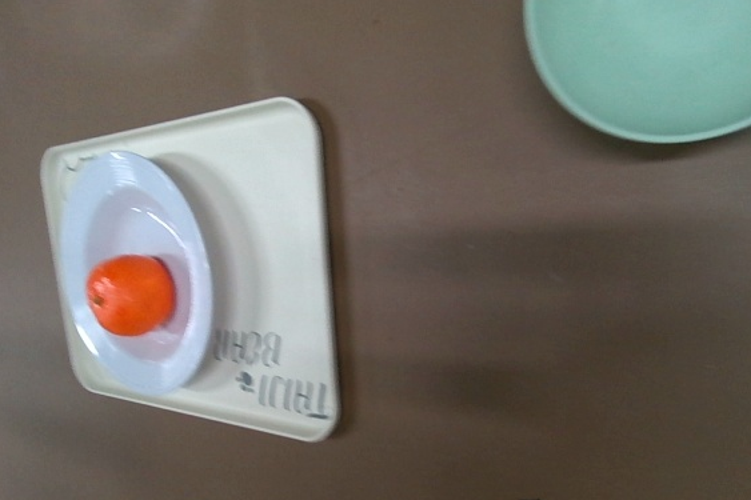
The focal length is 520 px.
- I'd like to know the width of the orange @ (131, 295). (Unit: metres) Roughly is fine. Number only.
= 0.07
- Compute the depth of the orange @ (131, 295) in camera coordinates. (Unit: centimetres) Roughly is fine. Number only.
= 45
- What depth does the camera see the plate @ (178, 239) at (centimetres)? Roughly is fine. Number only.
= 47
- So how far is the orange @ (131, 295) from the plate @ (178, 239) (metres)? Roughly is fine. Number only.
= 0.06
